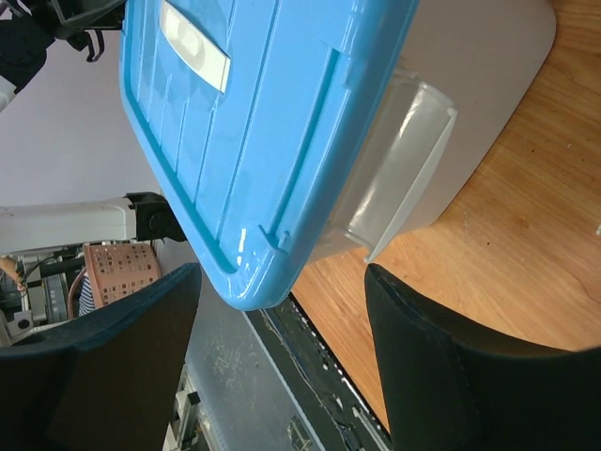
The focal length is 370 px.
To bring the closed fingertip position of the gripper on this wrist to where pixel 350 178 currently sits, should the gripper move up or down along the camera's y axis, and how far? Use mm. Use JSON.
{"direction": "up", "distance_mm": 41}

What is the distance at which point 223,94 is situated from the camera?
8.19 inches

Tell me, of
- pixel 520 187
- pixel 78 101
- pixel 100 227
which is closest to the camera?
pixel 520 187

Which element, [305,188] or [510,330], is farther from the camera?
[510,330]

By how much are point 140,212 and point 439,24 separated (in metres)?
0.508

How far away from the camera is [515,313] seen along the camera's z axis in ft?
0.873

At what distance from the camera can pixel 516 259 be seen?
0.261 m

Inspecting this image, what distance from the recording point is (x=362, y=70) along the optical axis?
12.5cm

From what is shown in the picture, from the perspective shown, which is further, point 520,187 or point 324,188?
point 520,187

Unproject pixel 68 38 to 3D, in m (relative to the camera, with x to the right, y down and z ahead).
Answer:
(-0.285, -0.229, 0.449)

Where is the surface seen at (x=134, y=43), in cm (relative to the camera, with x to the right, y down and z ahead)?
(-15.6, -17.2, 34.7)

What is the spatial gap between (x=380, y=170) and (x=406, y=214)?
0.025m

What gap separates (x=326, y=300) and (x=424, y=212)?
0.667 feet

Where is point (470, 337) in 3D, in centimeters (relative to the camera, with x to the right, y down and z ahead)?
(3.5, 2.3, 7.4)

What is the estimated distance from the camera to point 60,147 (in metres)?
0.742

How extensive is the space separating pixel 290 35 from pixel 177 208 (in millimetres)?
163

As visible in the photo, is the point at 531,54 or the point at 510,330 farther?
the point at 510,330

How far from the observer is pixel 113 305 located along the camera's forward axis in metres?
0.096

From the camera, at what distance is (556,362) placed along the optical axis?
4.3 centimetres

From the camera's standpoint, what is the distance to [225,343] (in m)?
0.707

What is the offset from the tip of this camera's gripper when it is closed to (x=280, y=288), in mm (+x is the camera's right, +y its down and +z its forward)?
(-3, 15, 41)

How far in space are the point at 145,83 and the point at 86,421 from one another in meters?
0.325

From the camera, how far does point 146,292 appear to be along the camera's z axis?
0.107 m

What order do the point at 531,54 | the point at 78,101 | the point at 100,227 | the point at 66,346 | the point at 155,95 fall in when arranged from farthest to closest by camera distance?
1. the point at 78,101
2. the point at 100,227
3. the point at 155,95
4. the point at 531,54
5. the point at 66,346

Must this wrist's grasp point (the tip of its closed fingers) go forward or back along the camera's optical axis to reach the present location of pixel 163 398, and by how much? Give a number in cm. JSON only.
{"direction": "back", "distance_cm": 4.2}

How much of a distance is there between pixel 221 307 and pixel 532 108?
0.605 meters

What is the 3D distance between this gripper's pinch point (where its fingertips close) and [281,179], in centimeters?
4.3
